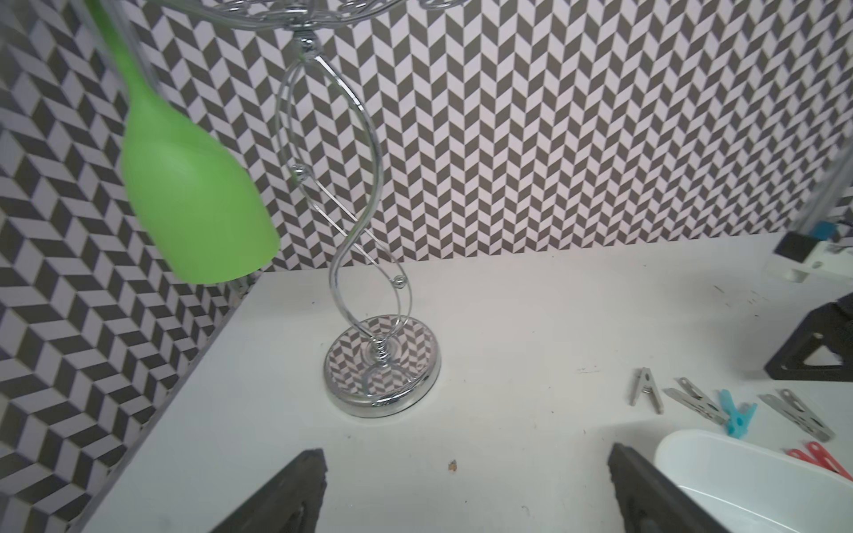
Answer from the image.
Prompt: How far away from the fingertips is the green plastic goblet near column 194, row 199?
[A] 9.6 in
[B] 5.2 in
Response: A

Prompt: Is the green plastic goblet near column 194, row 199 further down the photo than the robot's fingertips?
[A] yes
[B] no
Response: B

